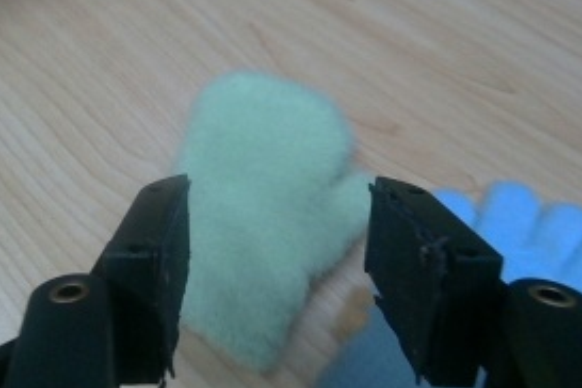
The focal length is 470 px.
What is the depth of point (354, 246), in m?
0.18
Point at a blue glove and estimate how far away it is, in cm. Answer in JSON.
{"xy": [555, 246], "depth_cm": 17.4}
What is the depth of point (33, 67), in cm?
23.3
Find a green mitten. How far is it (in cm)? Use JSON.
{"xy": [263, 216], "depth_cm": 16.7}
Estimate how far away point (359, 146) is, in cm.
20.9
